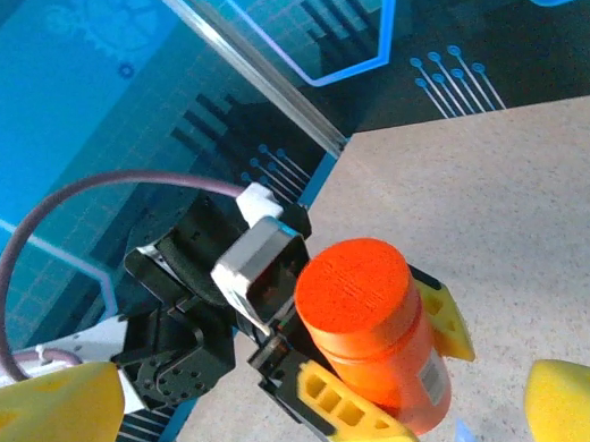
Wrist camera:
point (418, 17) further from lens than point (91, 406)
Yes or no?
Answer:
Yes
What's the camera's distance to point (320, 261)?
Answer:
0.202 m
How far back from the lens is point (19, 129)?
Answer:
0.729 m
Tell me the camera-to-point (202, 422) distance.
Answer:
0.779 m
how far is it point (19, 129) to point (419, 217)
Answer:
0.650 m
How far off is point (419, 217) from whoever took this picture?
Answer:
0.668 m
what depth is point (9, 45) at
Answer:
0.719 m
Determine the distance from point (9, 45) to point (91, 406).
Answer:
0.821 m
